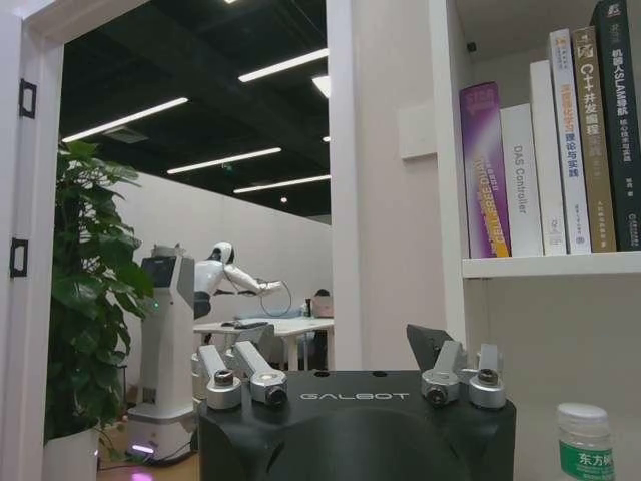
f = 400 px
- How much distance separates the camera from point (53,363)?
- approx. 172 cm
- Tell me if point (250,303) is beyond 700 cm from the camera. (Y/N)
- N
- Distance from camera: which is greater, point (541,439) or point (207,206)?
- point (207,206)
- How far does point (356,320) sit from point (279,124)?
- approx. 513 cm
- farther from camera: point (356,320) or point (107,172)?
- point (107,172)
